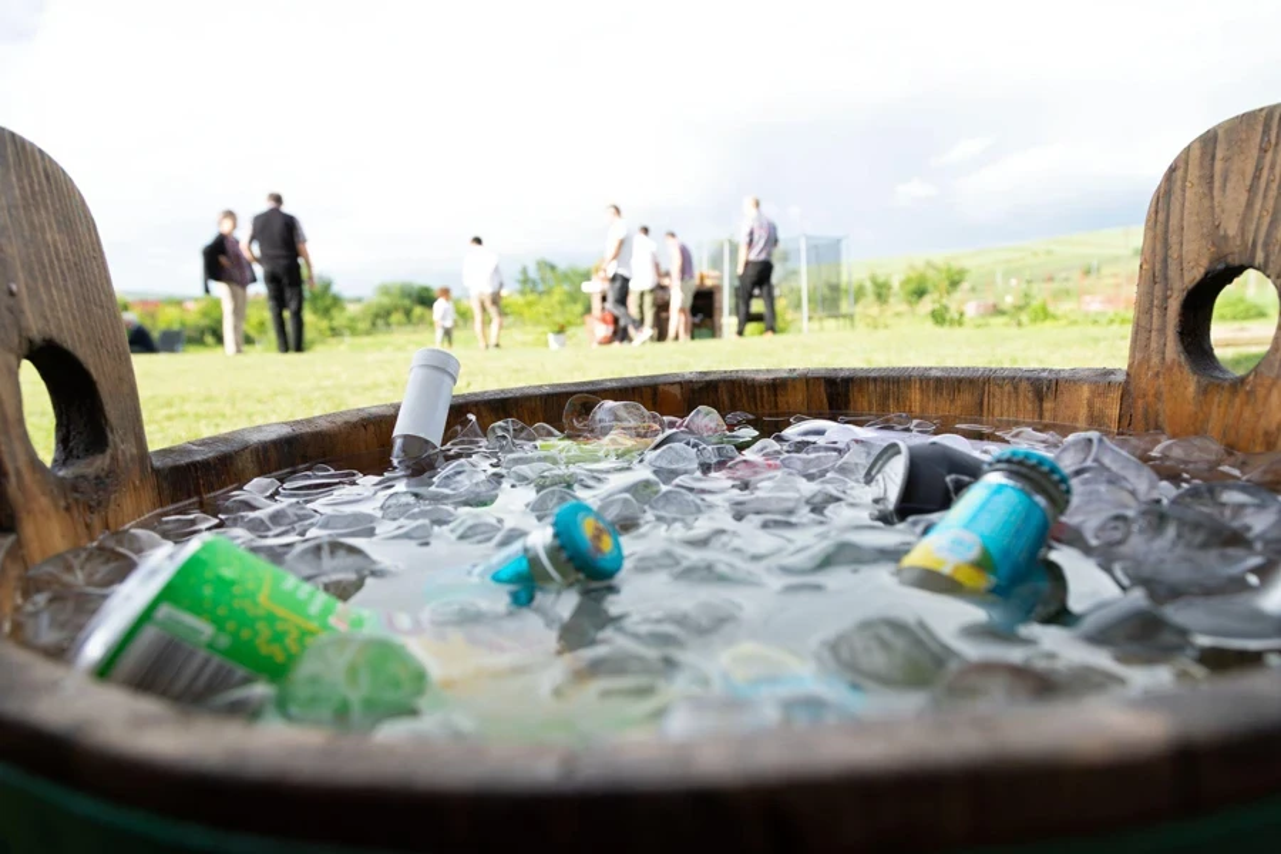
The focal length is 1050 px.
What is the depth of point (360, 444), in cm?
59.2
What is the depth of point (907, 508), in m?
0.44
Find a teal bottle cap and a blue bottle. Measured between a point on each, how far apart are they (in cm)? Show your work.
Teal bottle cap: pixel (588, 541), depth ≈ 39.6 cm
Blue bottle: pixel (995, 533), depth ≈ 37.7 cm
Difference across the image ≈ 14.7 cm
Depth difference = 39.6 − 37.7 = 1.9 cm
Total distance = √(difference across the image² + depth difference²) = √(14.7² + 1.9²) = 14.8 cm
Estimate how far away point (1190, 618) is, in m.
0.36
